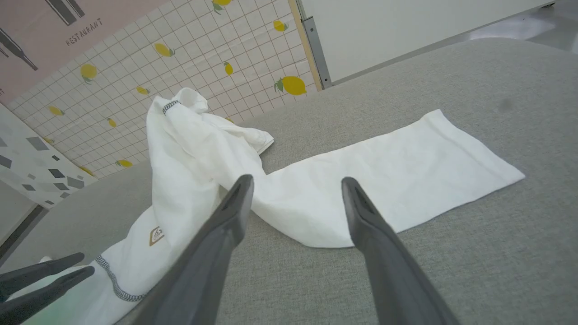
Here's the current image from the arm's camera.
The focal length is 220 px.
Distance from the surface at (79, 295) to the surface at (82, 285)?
1.2 cm
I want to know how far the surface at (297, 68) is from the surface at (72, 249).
79.3 cm
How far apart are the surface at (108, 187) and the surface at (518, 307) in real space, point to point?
57.9 cm
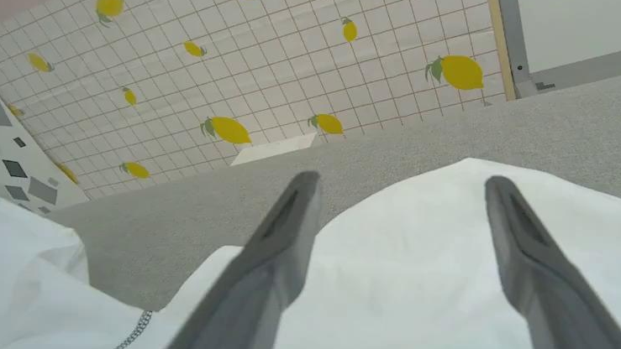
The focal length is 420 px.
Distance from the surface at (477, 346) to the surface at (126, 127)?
116.2 cm
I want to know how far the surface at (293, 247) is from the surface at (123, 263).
34.4 cm
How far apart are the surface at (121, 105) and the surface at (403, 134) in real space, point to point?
94.8 cm
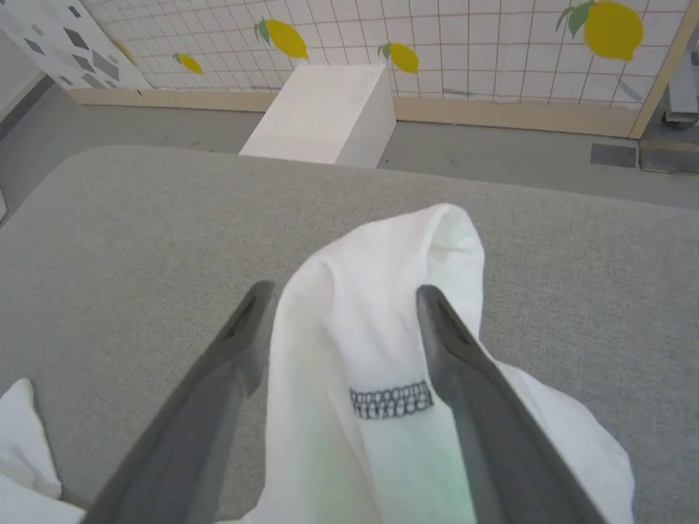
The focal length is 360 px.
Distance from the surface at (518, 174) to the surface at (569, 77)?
17.7 cm
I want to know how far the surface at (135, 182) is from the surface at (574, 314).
41.6 cm
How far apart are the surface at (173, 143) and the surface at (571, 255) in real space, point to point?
113.5 cm
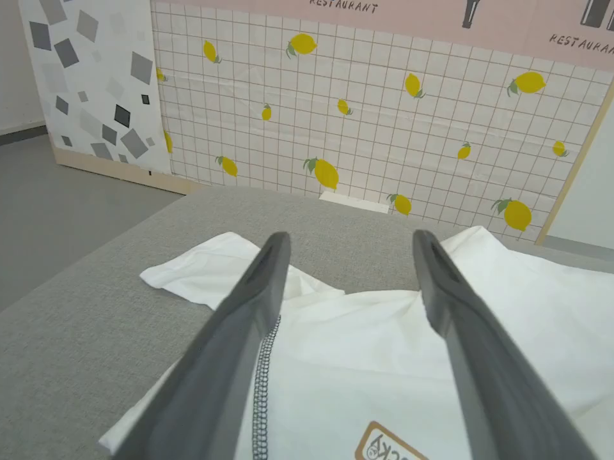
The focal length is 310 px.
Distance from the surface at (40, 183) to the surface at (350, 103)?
123.9 cm
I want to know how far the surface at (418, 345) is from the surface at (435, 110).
74.6 cm
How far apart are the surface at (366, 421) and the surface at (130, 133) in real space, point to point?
126.4 cm
